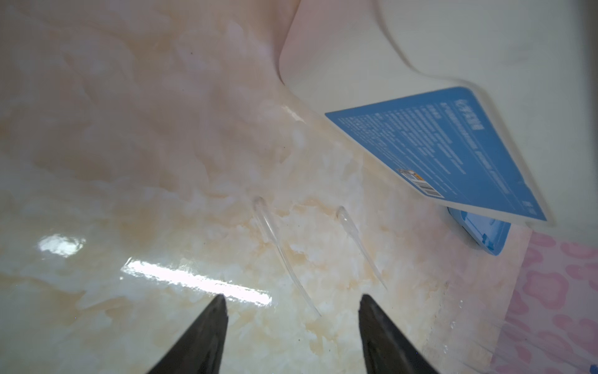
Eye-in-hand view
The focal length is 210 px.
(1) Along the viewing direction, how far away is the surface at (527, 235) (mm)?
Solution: approximately 559 millimetres
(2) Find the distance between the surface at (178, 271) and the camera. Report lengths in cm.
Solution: approximately 15.0 centimetres
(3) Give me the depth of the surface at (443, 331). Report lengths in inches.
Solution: approximately 14.8 inches
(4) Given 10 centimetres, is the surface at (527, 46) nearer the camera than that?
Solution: yes
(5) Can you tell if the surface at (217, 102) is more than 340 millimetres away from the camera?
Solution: no
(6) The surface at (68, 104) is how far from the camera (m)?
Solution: approximately 0.114 metres
